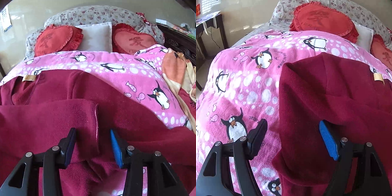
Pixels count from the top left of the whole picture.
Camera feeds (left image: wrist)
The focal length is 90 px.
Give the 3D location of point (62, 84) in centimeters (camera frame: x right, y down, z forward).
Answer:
(-6.6, -2.7, 16.4)

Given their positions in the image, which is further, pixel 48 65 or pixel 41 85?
pixel 48 65

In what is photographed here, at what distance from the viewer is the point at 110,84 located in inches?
6.84

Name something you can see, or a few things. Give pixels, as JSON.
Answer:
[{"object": "orange patterned cloth", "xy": [181, 72]}]

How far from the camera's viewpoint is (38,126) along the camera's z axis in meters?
0.113

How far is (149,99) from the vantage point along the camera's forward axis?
16.1cm

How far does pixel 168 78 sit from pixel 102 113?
265mm

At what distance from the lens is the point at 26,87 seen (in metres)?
0.174

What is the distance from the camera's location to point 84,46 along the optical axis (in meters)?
0.523

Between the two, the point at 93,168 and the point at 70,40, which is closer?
the point at 93,168

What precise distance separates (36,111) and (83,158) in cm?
10.7

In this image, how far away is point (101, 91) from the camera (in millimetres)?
149

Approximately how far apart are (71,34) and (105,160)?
61.7cm

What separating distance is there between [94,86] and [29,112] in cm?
12.3

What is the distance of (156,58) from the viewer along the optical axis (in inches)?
11.60

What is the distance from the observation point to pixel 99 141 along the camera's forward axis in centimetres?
10.2

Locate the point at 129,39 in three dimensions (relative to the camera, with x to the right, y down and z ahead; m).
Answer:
(0.237, -0.434, 0.564)

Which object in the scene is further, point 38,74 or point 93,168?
point 38,74
